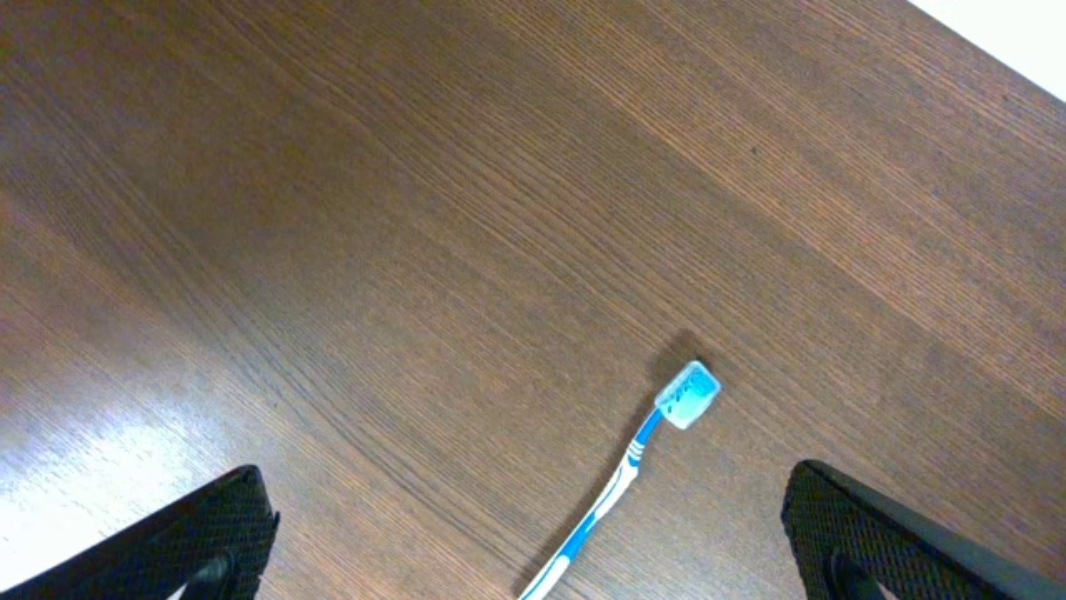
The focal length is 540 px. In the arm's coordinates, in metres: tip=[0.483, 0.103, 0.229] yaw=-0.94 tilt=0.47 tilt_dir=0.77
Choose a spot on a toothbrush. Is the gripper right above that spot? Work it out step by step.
Toothbrush: pixel (687, 397)
Going straight down, the gripper lands at: (560, 361)
Error right in the image ≈ 0.074 m
Error up in the image ≈ -0.018 m
Image right, in the arm's axes = (cos(yaw), sin(yaw)) = (cos(-0.94), sin(-0.94)) = (0.590, -0.808)
Image up, in the arm's axes = (-sin(yaw), cos(yaw)) = (0.808, 0.590)
Move = error right × image right + error up × image up = 0.074 × (0.590, -0.808) + (-0.018) × (0.808, 0.590) = (0.029, -0.070) m
New position = tip + move = (0.483, 0.103) + (0.029, -0.070) = (0.512, 0.033) m
Distance to move = √(0.029² + (-0.070)²) = 0.076 m
Lined up (within 0.02 m)? 0.076 ≥ 0.02, so no
